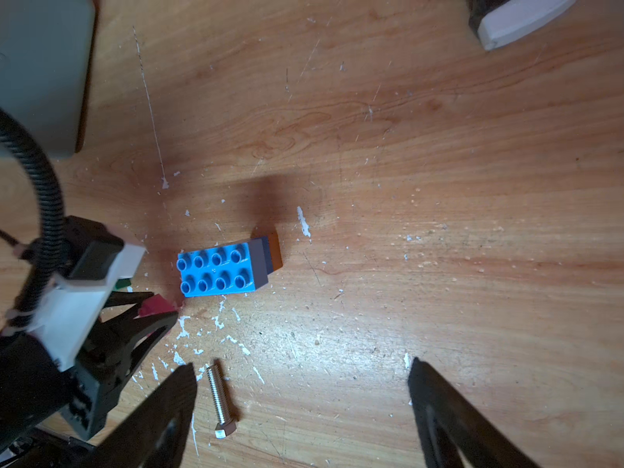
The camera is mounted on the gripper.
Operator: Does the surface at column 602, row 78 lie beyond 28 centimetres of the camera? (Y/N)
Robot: N
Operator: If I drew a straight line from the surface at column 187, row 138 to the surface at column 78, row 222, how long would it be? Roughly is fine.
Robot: about 14 centimetres
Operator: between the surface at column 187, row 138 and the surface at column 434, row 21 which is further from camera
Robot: the surface at column 187, row 138
